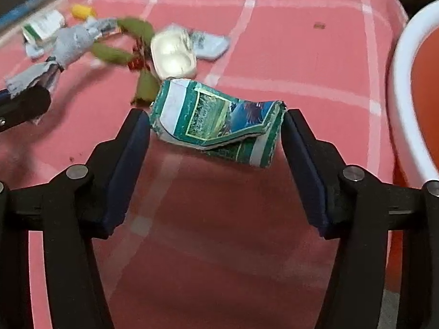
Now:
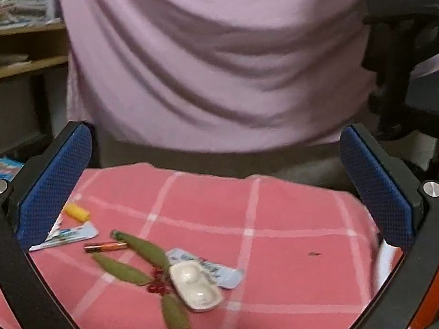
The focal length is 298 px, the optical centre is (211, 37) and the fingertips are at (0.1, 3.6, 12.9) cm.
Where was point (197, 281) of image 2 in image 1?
[177, 50]
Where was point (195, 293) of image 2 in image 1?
[169, 61]
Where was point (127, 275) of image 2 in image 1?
[112, 57]
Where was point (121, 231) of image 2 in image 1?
[118, 18]
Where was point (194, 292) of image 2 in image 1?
[168, 61]
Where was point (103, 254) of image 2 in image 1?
[100, 44]
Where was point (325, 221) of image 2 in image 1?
out of view
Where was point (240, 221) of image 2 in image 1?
out of view
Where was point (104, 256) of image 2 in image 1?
[97, 44]
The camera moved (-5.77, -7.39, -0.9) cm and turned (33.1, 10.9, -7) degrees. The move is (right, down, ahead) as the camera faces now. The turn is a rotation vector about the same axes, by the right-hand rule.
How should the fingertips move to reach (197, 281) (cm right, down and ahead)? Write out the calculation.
Match in image 1: (177, 50)
Lens distortion: significant, but it mostly cancels in the depth
With the camera's turn undone = (177, 50) rotated by (-33.1, -10.9, 7) degrees = (86, 246)
Parallax in x = 86 - 197 = -111 px
Pixels from centre = 86 - 211 = -125 px
Depth = (focal length * move right - pixels from centre * move ahead) / parallax = (298 * (-5.77) - (-125) * (-0.9)) / (-111) = (-1719.46 - 112.5) / (-111) = -1831.96 / (-111) = 16.5 cm
Right of the camera ~ -1.0 cm
Down from the camera ~ 18.0 cm
Offset = (right, down, depth) - fingertips = (-1.0, 18.0, 16.5) - (0.1, 3.6, 12.9) = (-1.1, 14.4, 3.6) cm
Is that point where the fingertips would close? no
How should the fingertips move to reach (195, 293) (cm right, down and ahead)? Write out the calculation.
Match in image 1: (169, 61)
Lens distortion: significant, but it mostly cancels in the depth
With the camera's turn undone = (169, 61) rotated by (-33.1, -10.9, 7) degrees = (71, 263)
Parallax in x = 71 - 195 = -124 px
Pixels from centre = 71 - 211 = -140 px
Depth = (focal length * move right - pixels from centre * move ahead) / parallax = (298 * (-5.77) - (-140) * (-0.9)) / (-124) = (-1719.46 - 126) / (-124) = -1845.46 / (-124) = 14.9 cm
Right of the camera ~ -1.1 cm
Down from the camera ~ 17.7 cm
Offset = (right, down, depth) - fingertips = (-1.1, 17.7, 14.9) - (0.1, 3.6, 12.9) = (-1.2, 14.1, 2.0) cm
Is that point where the fingertips would close? no
